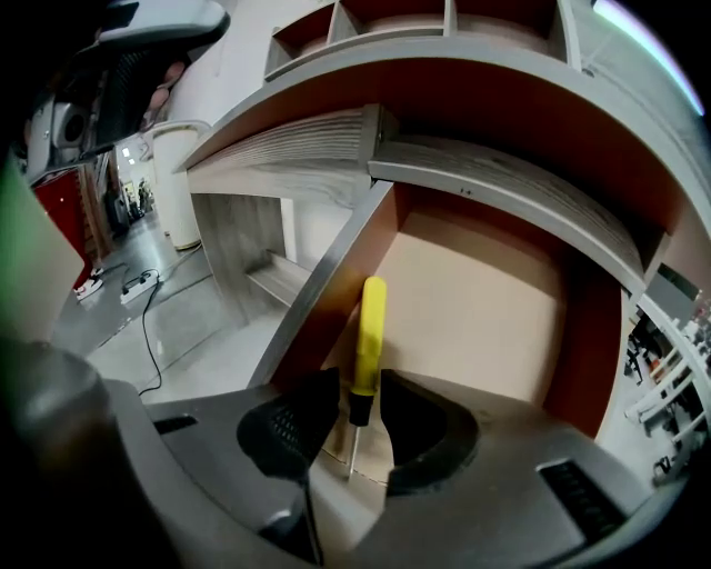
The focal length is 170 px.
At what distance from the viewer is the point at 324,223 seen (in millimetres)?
615

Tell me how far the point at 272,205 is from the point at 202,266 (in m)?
0.449

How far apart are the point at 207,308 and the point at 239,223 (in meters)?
0.422

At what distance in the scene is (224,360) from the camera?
650 mm

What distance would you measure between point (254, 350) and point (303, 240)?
574 millimetres

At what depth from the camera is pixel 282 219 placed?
2.308 feet

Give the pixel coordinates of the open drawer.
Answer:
(499,289)

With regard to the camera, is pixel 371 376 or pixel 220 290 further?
pixel 220 290

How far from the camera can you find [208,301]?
2.015ft

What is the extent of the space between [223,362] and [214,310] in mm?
255

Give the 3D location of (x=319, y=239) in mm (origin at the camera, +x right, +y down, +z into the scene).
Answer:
(-159, -193, 670)

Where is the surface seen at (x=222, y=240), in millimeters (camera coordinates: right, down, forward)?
(-505, -171, 519)

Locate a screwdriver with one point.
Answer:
[369,333]

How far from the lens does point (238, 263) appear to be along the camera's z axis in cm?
61.6

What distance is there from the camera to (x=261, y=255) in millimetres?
695

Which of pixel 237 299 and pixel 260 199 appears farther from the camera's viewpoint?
pixel 237 299

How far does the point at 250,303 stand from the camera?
2.484ft

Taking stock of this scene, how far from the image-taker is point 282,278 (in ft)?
2.303
